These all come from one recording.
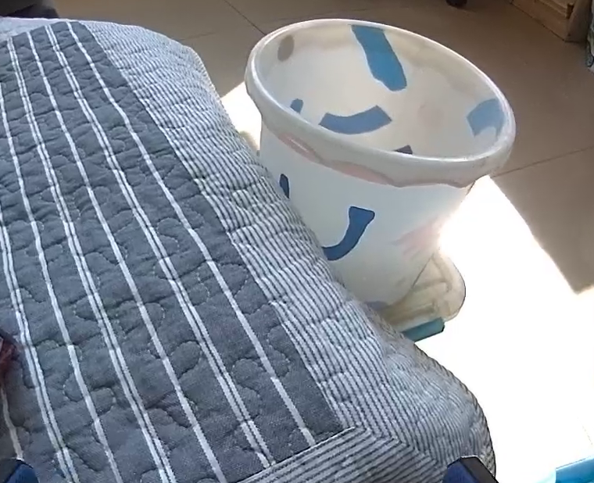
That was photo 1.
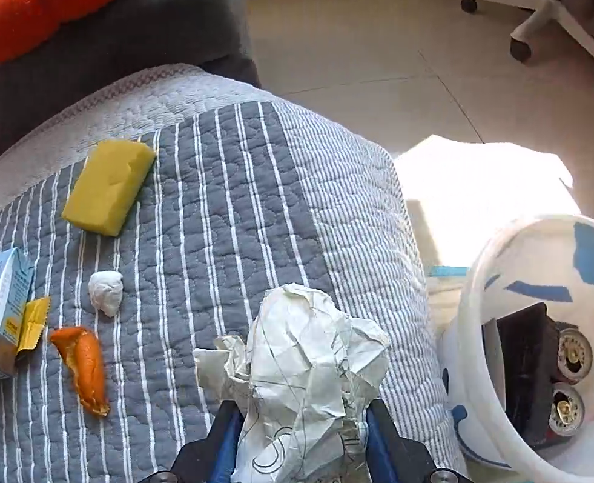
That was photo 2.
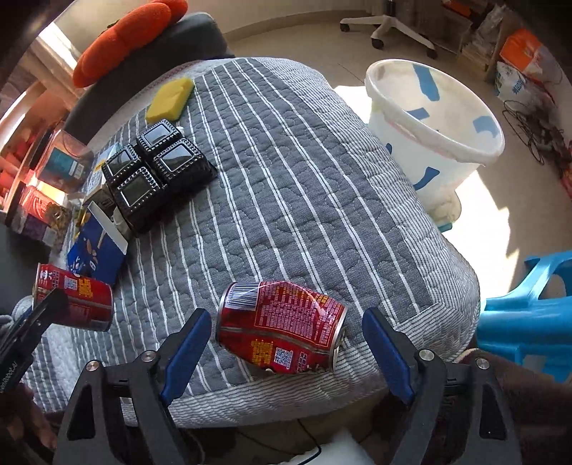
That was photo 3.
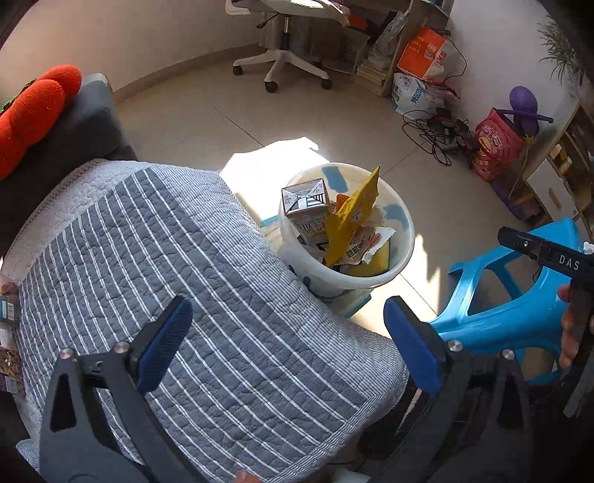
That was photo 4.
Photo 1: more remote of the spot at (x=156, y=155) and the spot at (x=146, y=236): The spot at (x=156, y=155)
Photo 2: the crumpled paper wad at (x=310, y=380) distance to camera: 0.10 m
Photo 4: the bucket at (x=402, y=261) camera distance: 0.24 m
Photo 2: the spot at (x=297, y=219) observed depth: 0.28 m
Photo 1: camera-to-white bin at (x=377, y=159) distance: 0.26 m
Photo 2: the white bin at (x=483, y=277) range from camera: 0.20 m
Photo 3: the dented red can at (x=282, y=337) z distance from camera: 0.13 m
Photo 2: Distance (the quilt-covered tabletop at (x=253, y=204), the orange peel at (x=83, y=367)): 0.18 m
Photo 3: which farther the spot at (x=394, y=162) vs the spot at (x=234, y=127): The spot at (x=234, y=127)
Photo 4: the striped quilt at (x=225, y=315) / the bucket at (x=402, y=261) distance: 0.21 m
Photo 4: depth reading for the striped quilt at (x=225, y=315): 0.23 m
